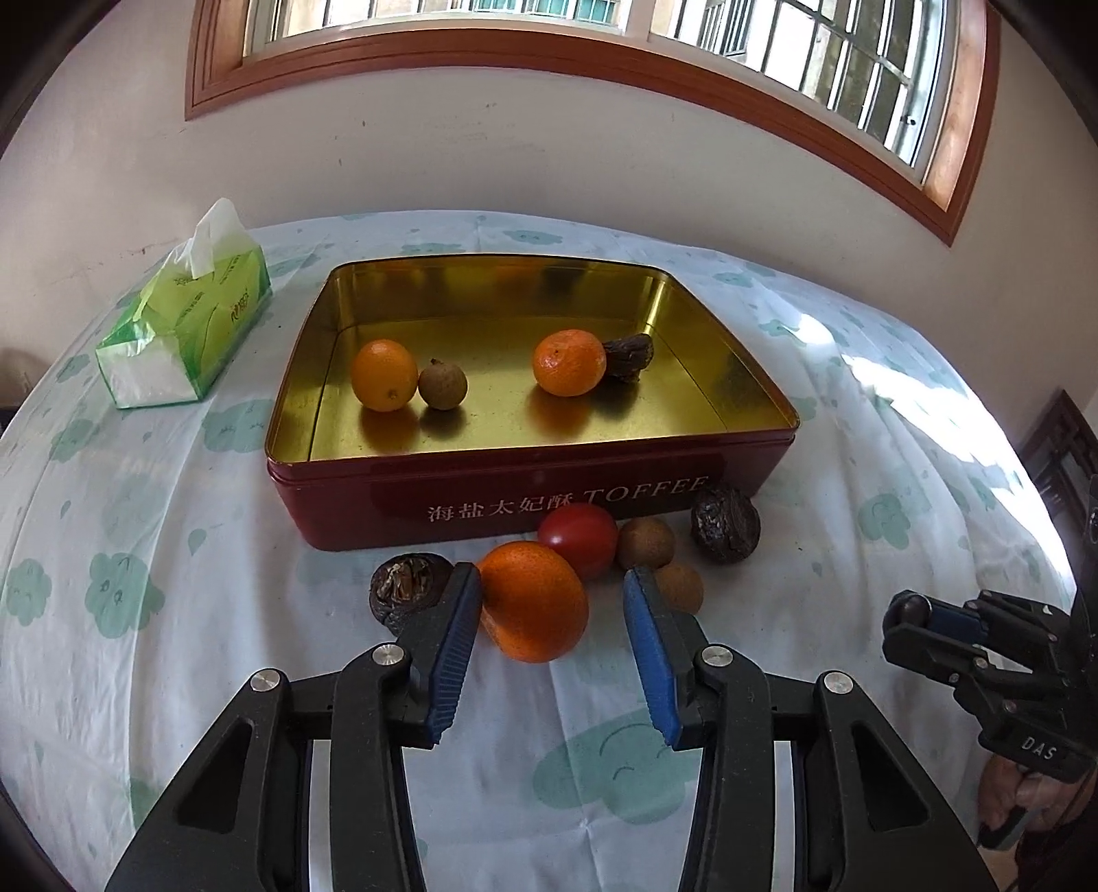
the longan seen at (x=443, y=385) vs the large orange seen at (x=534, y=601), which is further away the longan
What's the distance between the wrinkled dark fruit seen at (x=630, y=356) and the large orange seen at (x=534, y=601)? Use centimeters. 16.5 centimeters
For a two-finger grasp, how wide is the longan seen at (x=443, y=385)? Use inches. 1.0 inches
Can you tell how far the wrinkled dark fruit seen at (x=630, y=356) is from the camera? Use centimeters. 23.6 centimeters
